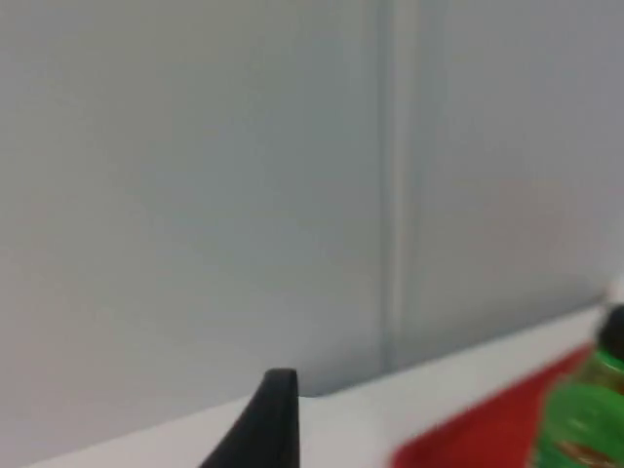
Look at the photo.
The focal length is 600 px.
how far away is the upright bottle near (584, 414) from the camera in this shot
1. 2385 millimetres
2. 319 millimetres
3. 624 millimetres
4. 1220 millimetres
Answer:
2
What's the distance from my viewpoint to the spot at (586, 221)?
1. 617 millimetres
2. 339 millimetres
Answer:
1
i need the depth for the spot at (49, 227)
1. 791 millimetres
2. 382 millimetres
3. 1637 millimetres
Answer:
2
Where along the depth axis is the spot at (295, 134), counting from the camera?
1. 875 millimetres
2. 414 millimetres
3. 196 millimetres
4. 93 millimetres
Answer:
2
